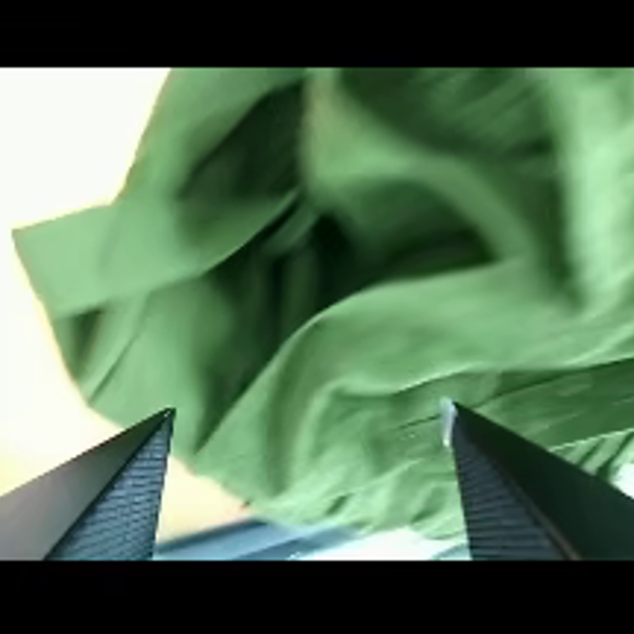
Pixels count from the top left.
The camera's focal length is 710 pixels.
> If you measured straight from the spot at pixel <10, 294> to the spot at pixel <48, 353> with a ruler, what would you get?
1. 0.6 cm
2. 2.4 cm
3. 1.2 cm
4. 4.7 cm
2.
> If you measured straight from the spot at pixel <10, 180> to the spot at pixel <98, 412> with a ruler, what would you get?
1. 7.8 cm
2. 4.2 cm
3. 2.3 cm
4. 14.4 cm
1.
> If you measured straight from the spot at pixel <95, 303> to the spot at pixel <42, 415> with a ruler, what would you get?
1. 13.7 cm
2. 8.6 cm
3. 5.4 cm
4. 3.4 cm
3.
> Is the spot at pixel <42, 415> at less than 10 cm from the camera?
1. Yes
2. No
2.
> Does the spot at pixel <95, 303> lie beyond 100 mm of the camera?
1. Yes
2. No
1.
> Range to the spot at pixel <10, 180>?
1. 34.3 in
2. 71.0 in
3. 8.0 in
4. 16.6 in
3.
